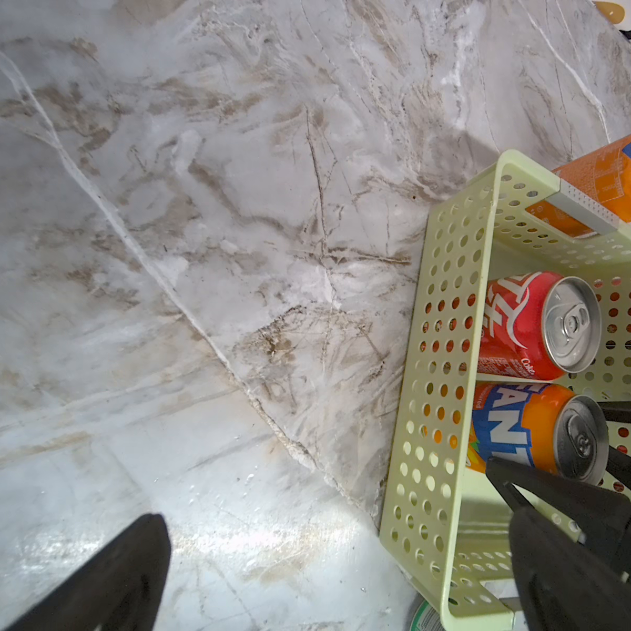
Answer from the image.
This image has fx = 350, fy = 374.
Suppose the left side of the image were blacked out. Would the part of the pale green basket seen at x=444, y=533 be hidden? no
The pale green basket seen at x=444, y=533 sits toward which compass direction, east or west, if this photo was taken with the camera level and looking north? east
